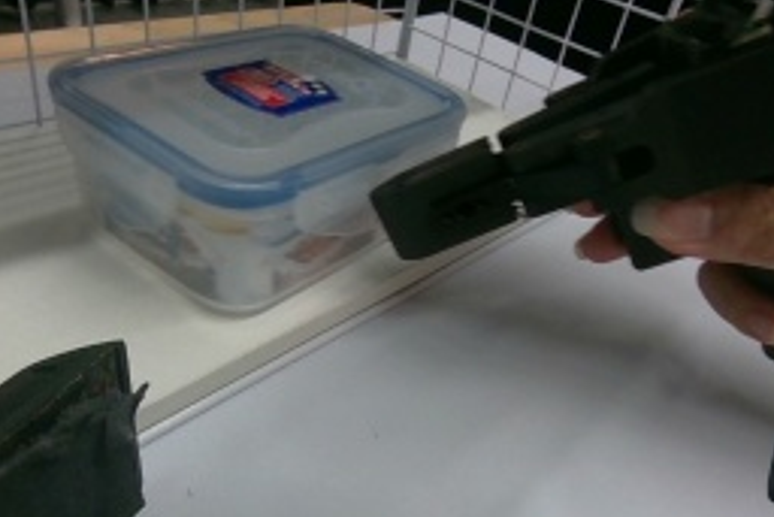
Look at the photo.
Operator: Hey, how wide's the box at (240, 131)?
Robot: about 12.6 centimeters
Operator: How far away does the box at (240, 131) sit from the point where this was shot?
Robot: about 19.5 centimeters
